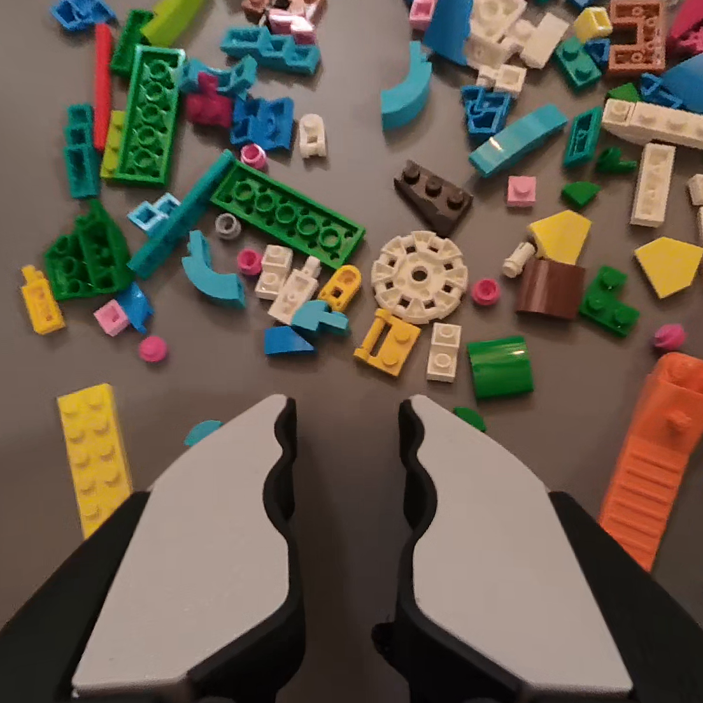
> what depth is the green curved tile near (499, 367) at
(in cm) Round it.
The green curved tile near (499, 367) is at a depth of 15 cm.
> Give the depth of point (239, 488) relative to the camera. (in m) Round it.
The depth of point (239, 488) is 0.09 m.
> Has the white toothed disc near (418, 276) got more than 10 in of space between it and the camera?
No
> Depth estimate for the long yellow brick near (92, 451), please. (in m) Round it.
The depth of the long yellow brick near (92, 451) is 0.15 m.
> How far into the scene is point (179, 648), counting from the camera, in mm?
Measured from the camera, point (179, 648) is 61 mm away.
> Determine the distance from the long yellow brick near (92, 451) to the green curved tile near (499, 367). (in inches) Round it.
The straight-line distance between the long yellow brick near (92, 451) and the green curved tile near (499, 367) is 5 in.
